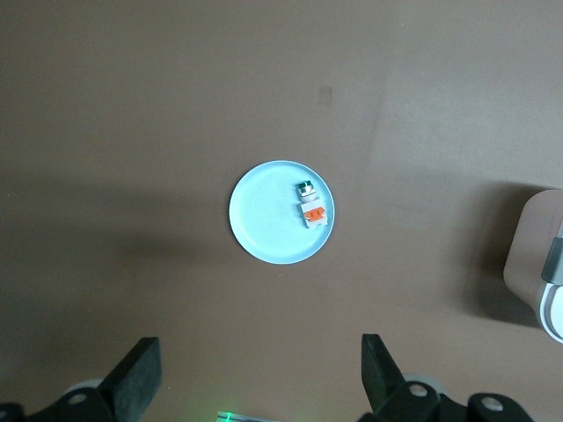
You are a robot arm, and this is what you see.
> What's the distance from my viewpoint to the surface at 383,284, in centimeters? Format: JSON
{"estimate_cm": 63.0}
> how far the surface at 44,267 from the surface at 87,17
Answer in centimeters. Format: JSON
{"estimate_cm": 45.8}
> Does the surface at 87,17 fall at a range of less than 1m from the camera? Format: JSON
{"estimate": true}
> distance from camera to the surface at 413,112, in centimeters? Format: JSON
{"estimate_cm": 57.5}
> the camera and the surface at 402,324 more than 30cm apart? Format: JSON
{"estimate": true}
